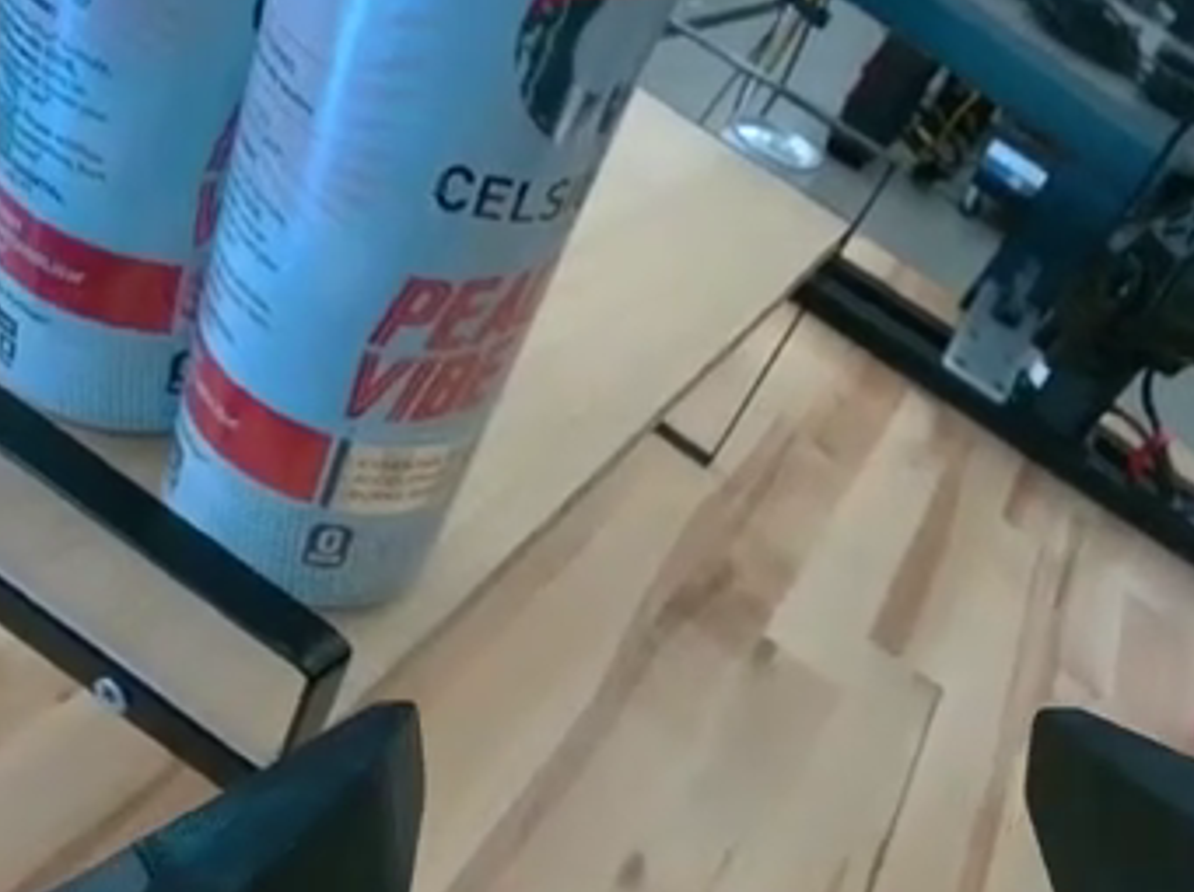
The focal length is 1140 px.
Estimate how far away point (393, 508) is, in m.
0.21
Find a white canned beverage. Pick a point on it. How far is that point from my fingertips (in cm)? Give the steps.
Where the fingertips would meet: pixel (730, 756), depth ≈ 11.0 cm
White canned beverage: pixel (463, 33), depth ≈ 15.1 cm
Ahead = object depth − fingertip depth = 15.1 − 11.0 = 4.1 cm
Right of the fingertips ≈ -3.2 cm
Down from the fingertips ≈ -8.9 cm
Total distance = √(ahead² + right² + down²) = √(4.1² + (-3.2)² + (-8.9)²) = 10.3 cm
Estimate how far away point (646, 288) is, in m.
0.39
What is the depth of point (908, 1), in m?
1.08
